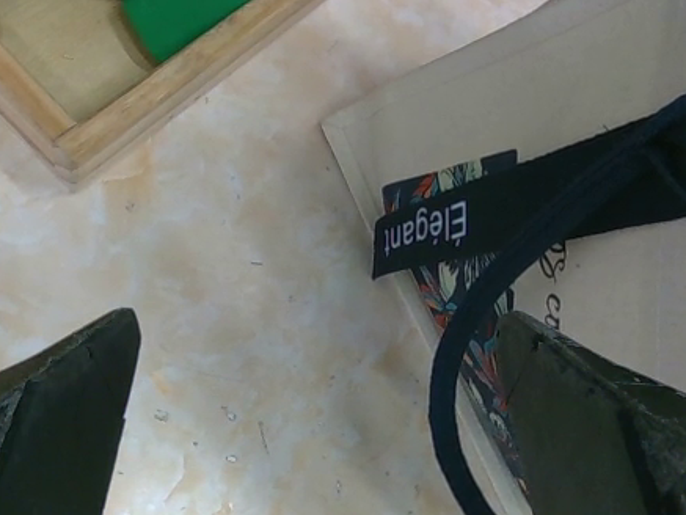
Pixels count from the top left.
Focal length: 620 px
**Estimate how far point (x=156, y=264) lies from point (x=83, y=134) in the physical scene. Measure in inches.**
3.5in

**Let me know the depth of point (x=521, y=82). Measure in inches.**
10.6in

**Estimate how far from the lens point (x=83, y=134) is. Measure in inches.**
11.9in

**Is point (x=597, y=88) more in the foreground than point (x=349, y=242)?**
yes

